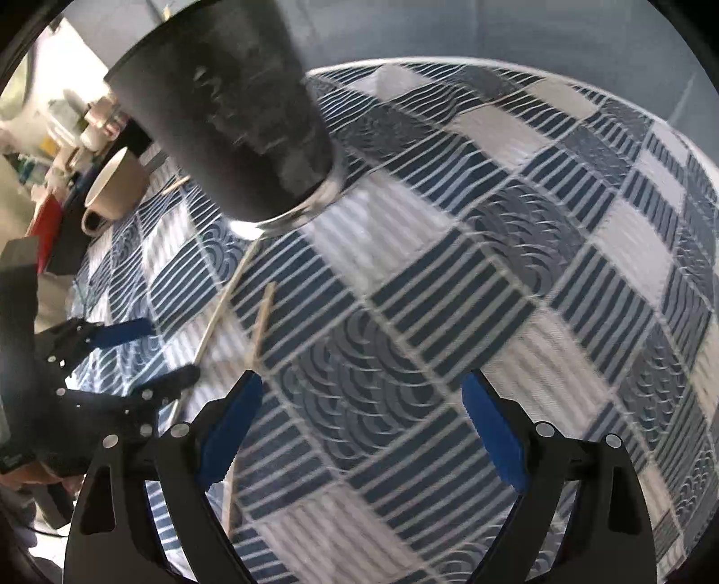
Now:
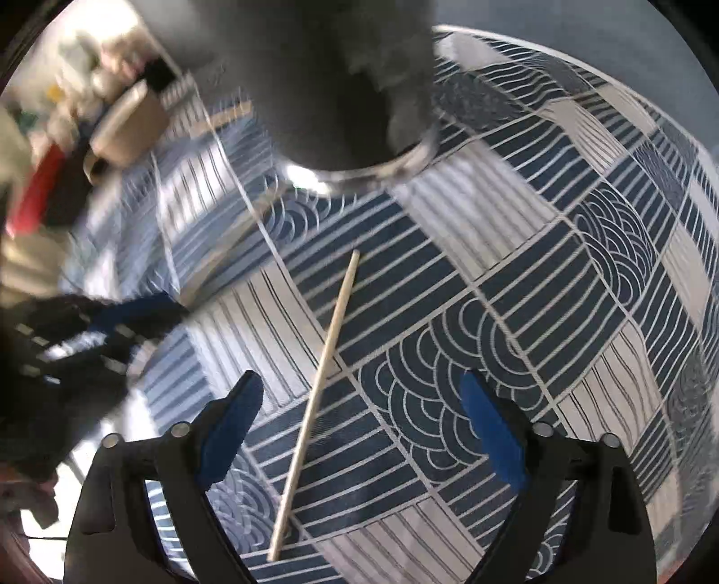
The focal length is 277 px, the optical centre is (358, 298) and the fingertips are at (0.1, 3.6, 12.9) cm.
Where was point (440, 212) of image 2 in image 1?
[337, 240]
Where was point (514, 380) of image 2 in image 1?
[408, 378]
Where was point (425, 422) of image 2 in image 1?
[329, 416]
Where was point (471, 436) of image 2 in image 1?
[365, 429]
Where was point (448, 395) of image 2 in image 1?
[348, 393]
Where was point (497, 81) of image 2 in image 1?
[412, 106]
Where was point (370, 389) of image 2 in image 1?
[284, 390]
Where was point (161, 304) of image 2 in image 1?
[141, 330]
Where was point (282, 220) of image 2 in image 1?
[224, 261]
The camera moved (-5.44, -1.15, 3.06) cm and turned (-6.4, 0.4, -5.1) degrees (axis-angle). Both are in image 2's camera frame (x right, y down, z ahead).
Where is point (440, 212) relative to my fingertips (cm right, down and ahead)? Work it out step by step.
In image 1: (337, 240)
Lens distortion: small
Corrected for the turn = (337, 240) rotated by (6.4, -0.4, 5.1) degrees = (341, 205)
Disparity in x = 341 − 440 = -99 px
Pixels from centre = 341 − 358 = -17 px
Depth = (focal length × move right − pixels from centre × move ahead) ÷ disparity = (277 × (-5.44) − (-17) × 3.06) ÷ (-99) = (-1506.88 − (-52.02)) ÷ (-99) = -1454.86 ÷ (-99) = 14.7 cm
Right of the camera ≈ 4.6 cm
Down from the camera ≈ -4.9 cm
Offset = (right, down, depth) − fingertips = (4.6, -4.9, 14.7) − (0.1, 3.6, 12.9) = (4.5, -8.5, 1.8) cm
Would the fingertips close on that exact spot? no
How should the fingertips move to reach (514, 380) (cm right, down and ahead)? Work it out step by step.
In image 1: (408, 378)
Lens distortion: too large to triangulate
Depth by eye ≈ 11.4 cm
Right of the camera ≈ 7.5 cm
Down from the camera ≈ 3.9 cm
Offset = (right, down, depth) − fingertips = (7.5, 3.9, 11.4) − (0.1, 3.6, 12.9) = (7.4, 0.3, -1.5) cm
Would the fingertips close on that exact spot? no
